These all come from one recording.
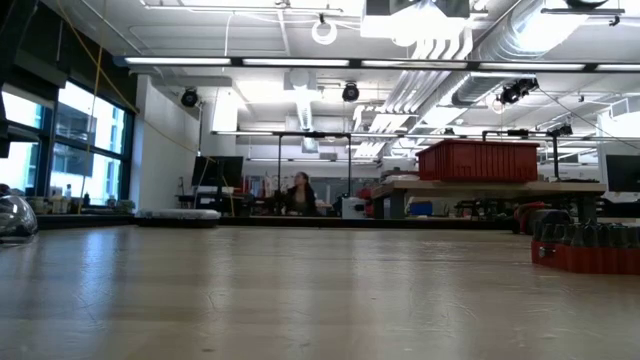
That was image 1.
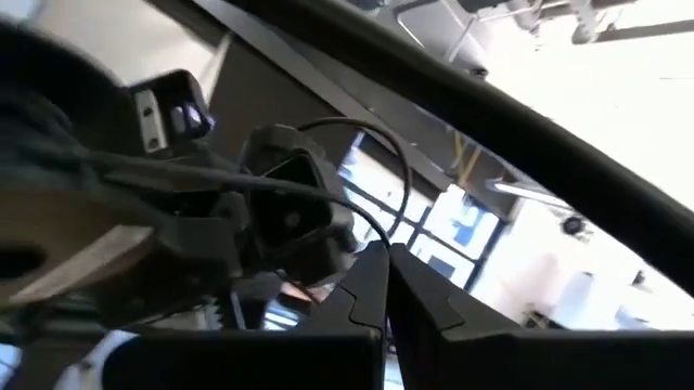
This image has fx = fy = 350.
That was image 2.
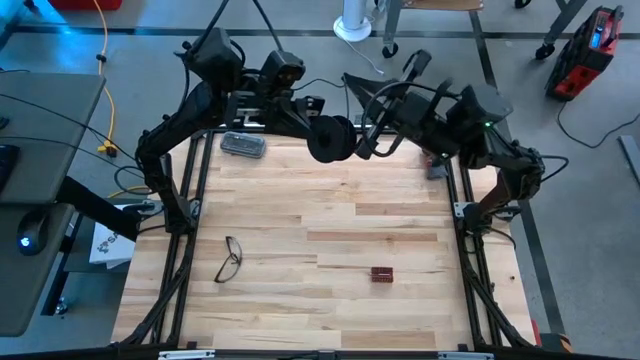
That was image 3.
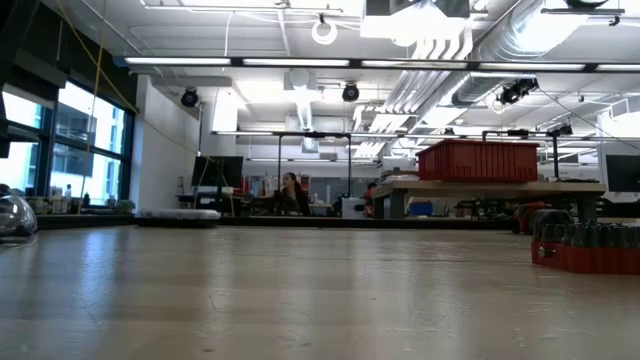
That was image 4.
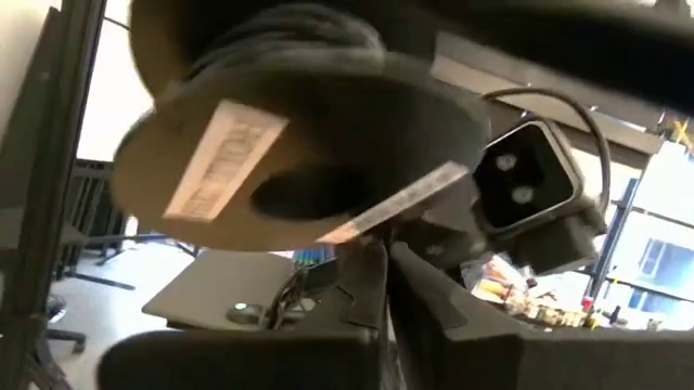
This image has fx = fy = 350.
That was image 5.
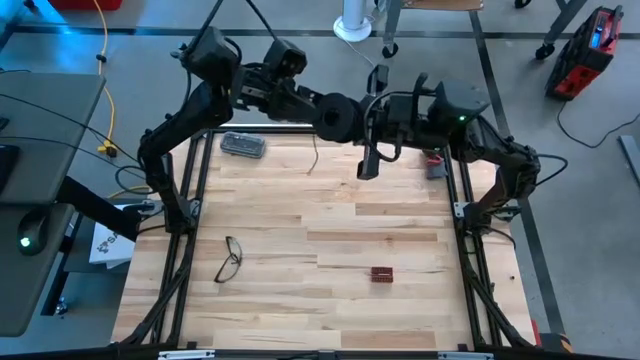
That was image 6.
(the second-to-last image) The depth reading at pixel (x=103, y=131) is 2.27 meters.
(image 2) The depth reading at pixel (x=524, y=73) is 2.85 meters.
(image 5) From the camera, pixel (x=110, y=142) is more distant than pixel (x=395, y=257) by 2.24 meters.
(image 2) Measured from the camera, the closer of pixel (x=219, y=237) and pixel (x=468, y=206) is pixel (x=219, y=237).
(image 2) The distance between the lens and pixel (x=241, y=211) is 0.18 meters.
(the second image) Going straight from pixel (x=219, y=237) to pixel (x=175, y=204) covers 0.02 meters.
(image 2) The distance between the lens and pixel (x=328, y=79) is 3.46 meters.
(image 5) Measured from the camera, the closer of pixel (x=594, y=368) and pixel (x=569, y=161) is pixel (x=594, y=368).
